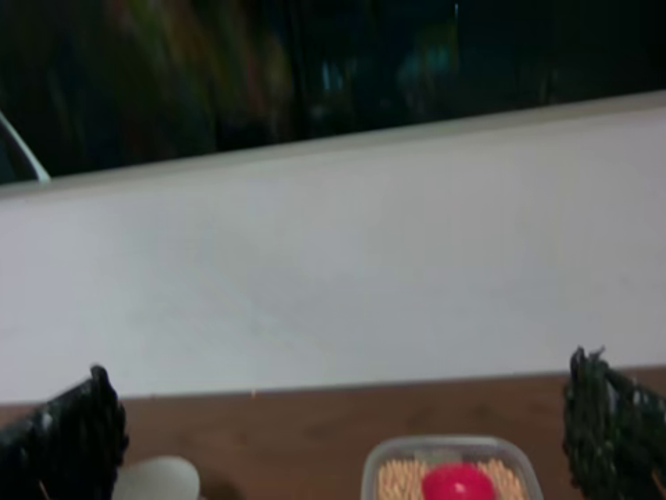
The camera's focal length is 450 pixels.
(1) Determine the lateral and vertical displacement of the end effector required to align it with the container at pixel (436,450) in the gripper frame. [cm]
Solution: right: 10.8 cm / down: 31.7 cm
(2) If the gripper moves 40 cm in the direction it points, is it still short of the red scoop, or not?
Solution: nope
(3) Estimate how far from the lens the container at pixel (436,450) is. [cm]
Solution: about 46.9 cm
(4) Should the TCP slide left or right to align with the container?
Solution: right
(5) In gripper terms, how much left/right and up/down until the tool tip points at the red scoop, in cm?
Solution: right: 11.1 cm / down: 30.8 cm
